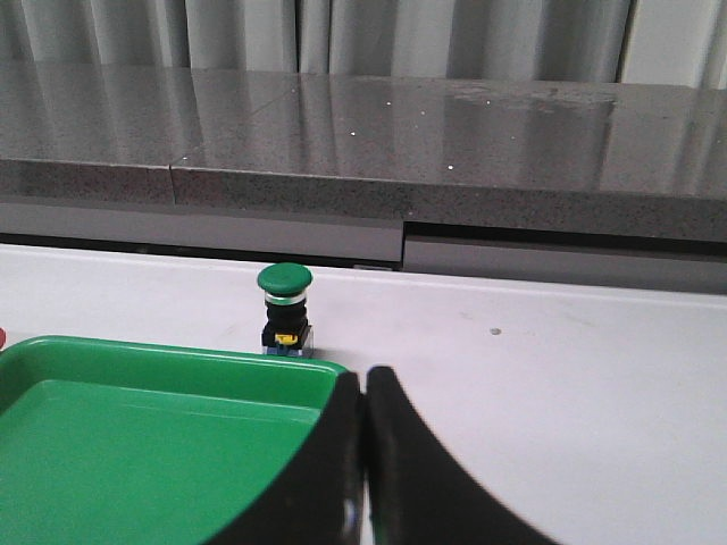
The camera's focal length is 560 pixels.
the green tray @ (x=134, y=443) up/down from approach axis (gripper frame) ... Down 159 mm
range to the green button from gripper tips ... 278 mm
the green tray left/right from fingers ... Left 144 mm
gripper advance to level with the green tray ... 189 mm
